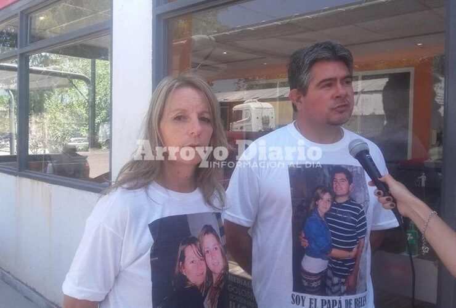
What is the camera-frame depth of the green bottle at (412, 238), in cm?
251.0
